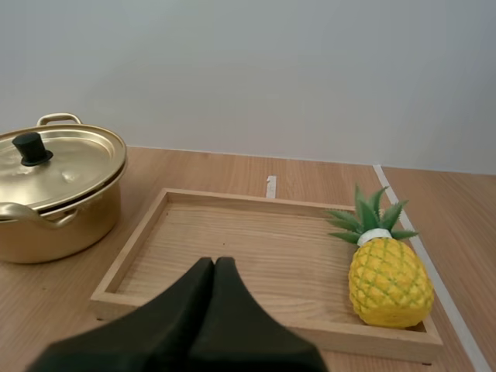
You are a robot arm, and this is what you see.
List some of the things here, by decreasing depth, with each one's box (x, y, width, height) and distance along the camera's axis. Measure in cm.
1. wooden tray: [91, 189, 351, 174]; 30.1 cm
2. gold pot: [0, 113, 126, 150]; 28.1 cm
3. yellow toy pineapple: [328, 186, 106, 142]; 20.6 cm

